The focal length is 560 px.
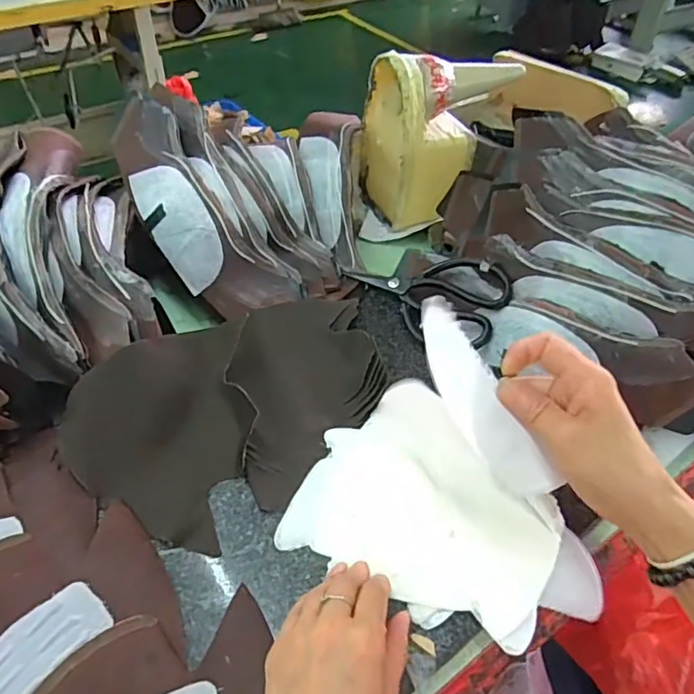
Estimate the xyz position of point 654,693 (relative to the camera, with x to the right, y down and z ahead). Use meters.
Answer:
(0.281, 0.318, 0.516)

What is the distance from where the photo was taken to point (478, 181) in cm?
65.1

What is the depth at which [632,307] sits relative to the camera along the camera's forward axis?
0.484 meters

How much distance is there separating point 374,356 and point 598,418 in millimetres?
223

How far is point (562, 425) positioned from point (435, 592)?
0.507 feet

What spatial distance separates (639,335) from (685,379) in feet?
0.173

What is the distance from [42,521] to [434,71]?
56.9 centimetres

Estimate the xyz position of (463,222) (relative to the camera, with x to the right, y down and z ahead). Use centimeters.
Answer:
(13.5, -14.4, 65.2)

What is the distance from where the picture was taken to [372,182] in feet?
2.436

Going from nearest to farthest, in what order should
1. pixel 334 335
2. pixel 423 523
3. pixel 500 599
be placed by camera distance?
pixel 500 599 → pixel 423 523 → pixel 334 335

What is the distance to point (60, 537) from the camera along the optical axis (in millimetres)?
408

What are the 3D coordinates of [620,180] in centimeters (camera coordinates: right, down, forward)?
(26.6, -16.2, 54.9)

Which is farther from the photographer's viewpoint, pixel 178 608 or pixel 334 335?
pixel 334 335

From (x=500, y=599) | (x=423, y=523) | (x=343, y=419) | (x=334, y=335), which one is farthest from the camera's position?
(x=334, y=335)

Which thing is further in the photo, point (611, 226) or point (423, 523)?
point (611, 226)

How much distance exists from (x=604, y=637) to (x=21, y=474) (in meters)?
0.547

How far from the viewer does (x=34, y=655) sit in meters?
0.356

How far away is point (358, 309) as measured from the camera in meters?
0.578

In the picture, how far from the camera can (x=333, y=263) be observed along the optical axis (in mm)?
632

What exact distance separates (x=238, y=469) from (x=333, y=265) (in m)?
0.271

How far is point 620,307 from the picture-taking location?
48.6cm

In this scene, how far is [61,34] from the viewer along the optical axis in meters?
1.508

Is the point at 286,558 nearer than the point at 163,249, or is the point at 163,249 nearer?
the point at 286,558
